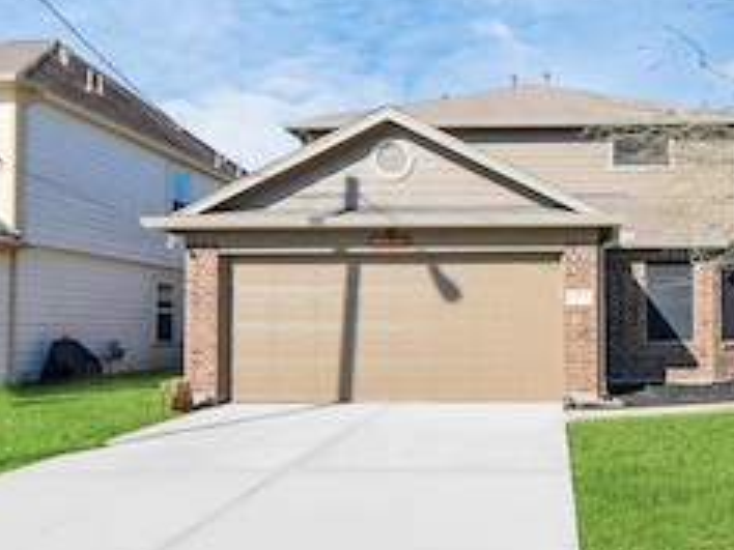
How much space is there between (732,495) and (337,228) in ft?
26.9

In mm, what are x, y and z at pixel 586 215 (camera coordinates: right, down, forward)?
(3266, -871, 12758)

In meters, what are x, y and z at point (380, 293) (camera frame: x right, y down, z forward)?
(0.30, 0.29, 13.78)

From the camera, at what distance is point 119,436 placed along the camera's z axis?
11.2 metres

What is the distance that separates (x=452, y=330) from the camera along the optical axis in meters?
13.5

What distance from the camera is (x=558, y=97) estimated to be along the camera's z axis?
19676 mm

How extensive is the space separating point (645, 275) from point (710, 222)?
6.88 m

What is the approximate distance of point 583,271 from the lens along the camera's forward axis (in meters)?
12.9

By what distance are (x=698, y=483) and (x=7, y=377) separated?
47.4 feet

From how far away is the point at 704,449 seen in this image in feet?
28.2

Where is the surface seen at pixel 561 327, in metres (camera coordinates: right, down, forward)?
(2.98, 0.80, 13.16)

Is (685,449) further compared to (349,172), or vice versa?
(349,172)

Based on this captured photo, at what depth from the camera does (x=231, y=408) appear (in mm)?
13404

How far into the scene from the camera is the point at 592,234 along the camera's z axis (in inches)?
512

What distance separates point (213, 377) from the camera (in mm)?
13891

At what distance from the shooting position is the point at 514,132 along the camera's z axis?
18.4 metres

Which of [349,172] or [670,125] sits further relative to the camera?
[349,172]

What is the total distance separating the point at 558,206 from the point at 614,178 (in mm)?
5452

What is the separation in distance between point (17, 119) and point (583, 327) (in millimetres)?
12050

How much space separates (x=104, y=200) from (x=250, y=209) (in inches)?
323

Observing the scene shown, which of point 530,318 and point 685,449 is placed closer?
point 685,449
